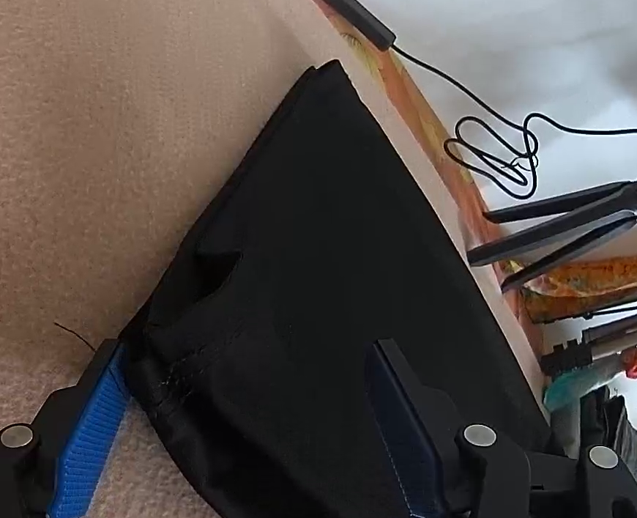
Compare the surface at 82,420 with the surface at 206,267: which one is closer to the camera?
The surface at 82,420.

Depth to the surface at 62,512, please.
59 mm.

Is the surface at 75,173 out past 90 mm from the camera?
Yep.

